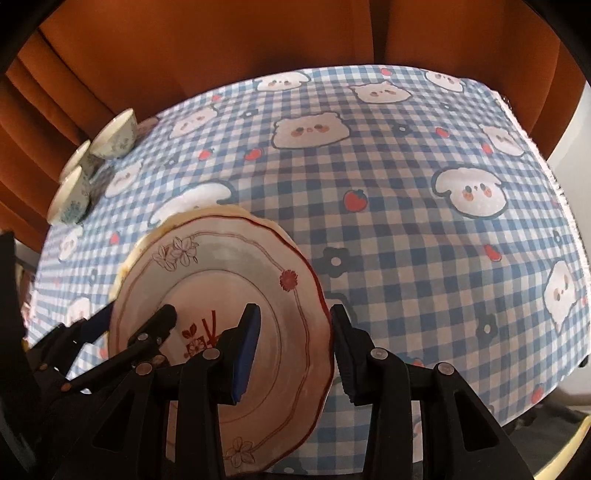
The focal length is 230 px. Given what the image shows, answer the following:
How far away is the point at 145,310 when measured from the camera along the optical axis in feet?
0.46

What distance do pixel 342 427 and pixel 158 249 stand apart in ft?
0.64

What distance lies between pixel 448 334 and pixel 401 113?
29.5 cm

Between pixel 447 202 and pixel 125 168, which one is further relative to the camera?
pixel 125 168

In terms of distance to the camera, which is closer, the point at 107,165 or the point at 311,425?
the point at 311,425

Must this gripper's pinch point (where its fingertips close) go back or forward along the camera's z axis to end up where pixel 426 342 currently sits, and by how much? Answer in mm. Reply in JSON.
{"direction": "forward", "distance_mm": 23}

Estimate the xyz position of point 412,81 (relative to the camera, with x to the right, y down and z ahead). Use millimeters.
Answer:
(224, -326, 293)

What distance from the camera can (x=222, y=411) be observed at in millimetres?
107

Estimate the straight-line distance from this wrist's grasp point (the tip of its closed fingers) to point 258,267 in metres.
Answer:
0.04

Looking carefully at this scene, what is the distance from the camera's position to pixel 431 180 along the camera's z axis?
0.21 meters

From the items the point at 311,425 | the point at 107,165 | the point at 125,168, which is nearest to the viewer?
the point at 311,425

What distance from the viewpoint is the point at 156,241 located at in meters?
0.15

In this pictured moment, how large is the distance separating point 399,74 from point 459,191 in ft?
0.96

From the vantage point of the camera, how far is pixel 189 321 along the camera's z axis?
0.456 feet

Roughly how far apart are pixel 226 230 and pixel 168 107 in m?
0.48

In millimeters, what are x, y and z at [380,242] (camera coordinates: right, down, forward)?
(77, -10, 191)

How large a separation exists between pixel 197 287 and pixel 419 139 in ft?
0.98

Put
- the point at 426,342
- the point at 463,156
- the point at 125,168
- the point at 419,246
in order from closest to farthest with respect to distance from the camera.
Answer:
the point at 426,342 → the point at 419,246 → the point at 463,156 → the point at 125,168

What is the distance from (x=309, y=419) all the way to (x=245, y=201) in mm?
207

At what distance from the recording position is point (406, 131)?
0.24 metres

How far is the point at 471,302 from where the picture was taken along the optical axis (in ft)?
0.51

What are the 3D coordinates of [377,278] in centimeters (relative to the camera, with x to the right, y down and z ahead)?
(7.0, 2.1, 18.0)

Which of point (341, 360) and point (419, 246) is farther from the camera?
point (419, 246)

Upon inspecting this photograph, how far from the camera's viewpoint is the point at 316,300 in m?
0.11

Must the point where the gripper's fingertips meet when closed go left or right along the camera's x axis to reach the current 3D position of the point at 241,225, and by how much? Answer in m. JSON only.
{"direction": "left", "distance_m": 0.033}

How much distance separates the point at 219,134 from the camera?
0.976 feet

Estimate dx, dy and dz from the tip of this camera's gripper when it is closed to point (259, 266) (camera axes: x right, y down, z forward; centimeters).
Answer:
(-2.1, -2.9, 0.5)
